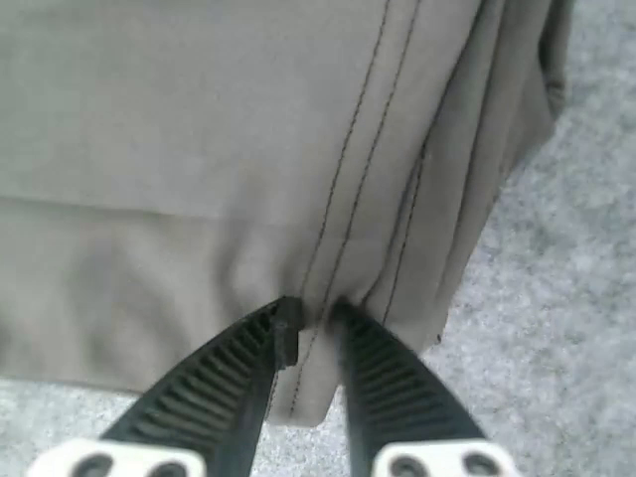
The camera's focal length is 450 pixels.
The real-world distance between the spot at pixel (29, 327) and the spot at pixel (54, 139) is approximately 0.064 metres.
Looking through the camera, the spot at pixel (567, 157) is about 0.130 metres away.
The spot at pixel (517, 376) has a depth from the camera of 0.159 metres.
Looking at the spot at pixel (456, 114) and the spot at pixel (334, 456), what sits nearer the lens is the spot at pixel (456, 114).
